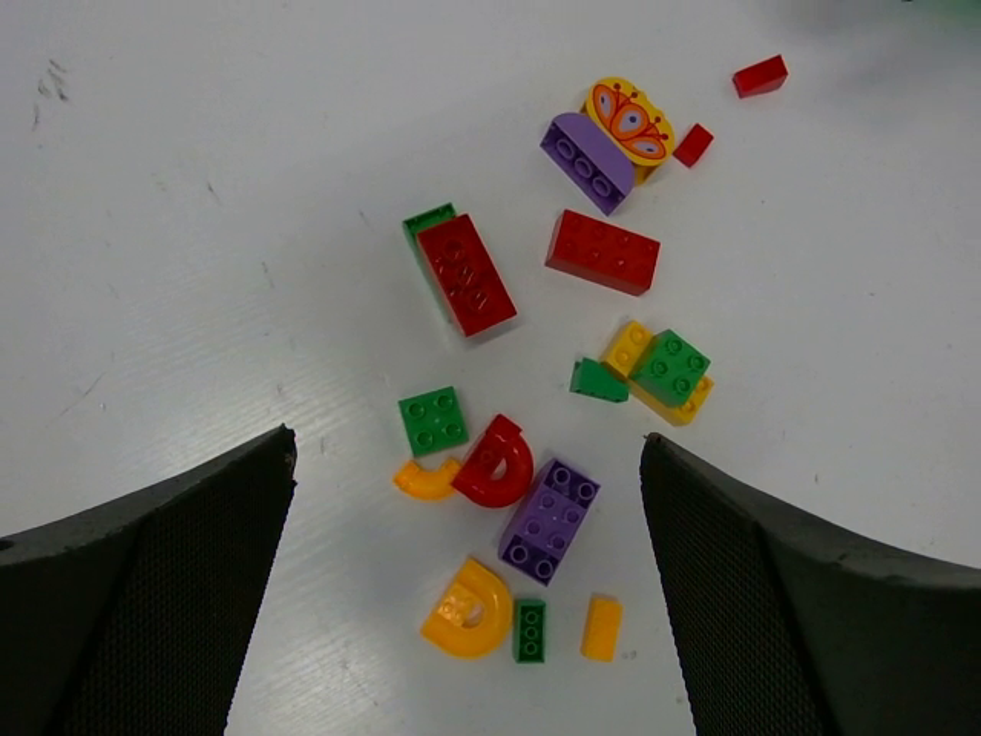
Turn this photo 90° to the right: does the purple sloped brick at pixel (x=584, y=152) end up above or below the green square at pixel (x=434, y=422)?
Below

If a cover slid in from the right edge of the image, would the green square be hidden after or before the purple sloped brick at pixel (x=584, y=152)?
After

